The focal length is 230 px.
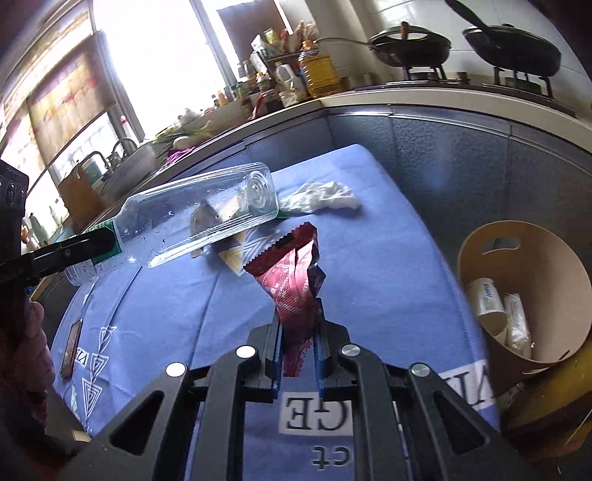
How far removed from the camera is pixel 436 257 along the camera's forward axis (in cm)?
17.6

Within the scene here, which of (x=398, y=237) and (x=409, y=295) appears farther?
(x=398, y=237)

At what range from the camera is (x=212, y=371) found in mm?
65

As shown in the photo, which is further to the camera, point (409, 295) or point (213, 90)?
point (213, 90)

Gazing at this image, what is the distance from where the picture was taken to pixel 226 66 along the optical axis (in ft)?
3.31

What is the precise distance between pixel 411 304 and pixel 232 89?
1.46 metres

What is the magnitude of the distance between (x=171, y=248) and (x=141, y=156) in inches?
35.69

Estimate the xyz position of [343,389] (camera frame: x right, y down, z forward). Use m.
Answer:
(0.015, 0.046, 0.066)

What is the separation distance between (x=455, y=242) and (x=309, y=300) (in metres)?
0.66

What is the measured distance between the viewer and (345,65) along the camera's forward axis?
36.13 inches

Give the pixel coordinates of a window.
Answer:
[155,48]

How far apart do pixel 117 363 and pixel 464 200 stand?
79.1 cm

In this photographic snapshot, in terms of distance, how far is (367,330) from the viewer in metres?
0.16

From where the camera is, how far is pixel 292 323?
0.09 meters

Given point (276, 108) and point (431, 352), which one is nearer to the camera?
point (431, 352)

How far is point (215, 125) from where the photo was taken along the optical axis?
1085 millimetres

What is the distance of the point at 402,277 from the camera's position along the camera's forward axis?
0.18 metres

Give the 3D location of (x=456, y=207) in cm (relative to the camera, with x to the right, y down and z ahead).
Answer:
(42.8, -12.3, 50.0)
